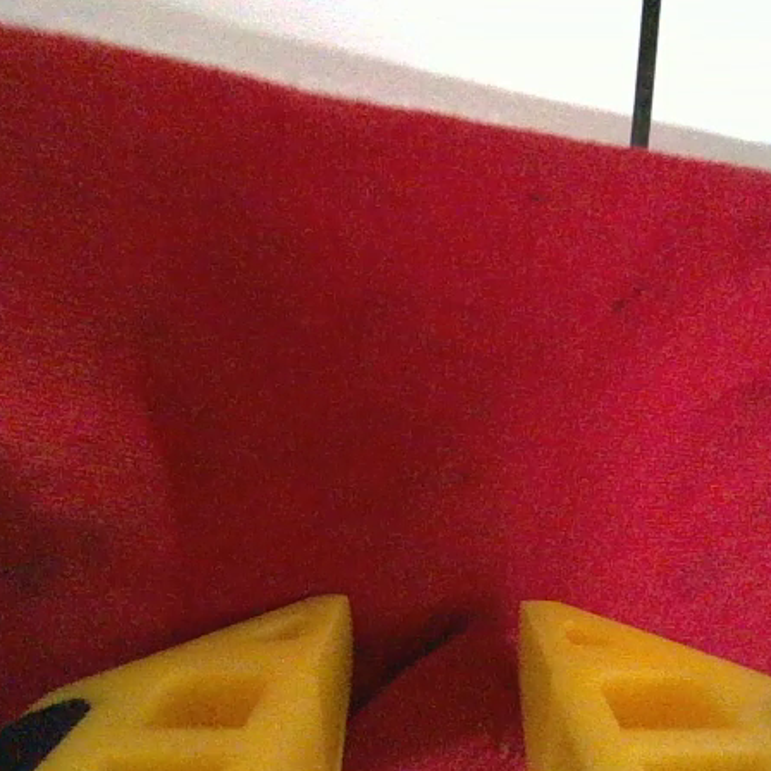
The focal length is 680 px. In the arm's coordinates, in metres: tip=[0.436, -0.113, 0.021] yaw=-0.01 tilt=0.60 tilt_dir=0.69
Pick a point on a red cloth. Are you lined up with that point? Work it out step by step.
Red cloth: pixel (240, 346)
Spot straight below the gripper: (421, 620)
Offset right in the image ≈ -0.024 m
Offset up in the image ≈ 0.039 m
Image right, in the arm's axes = (cos(yaw), sin(yaw)) = (cos(-0.01), sin(-0.01)) = (1.000, -0.010)
Image up, in the arm's axes = (-sin(yaw), cos(yaw)) = (0.010, 1.000)
Move = offset right × image right + offset up × image up = -0.024 × (1.000, -0.010) + 0.039 × (0.010, 1.000) = (-0.024, 0.039) m
Target = tip + move = (0.436, -0.113) + (-0.024, 0.039) = (0.412, -0.074) m
Length of the move = √((-0.024)² + 0.039²) = 0.046 m
Lined up (within 0.02 m)? 0.046 ≥ 0.02, so no
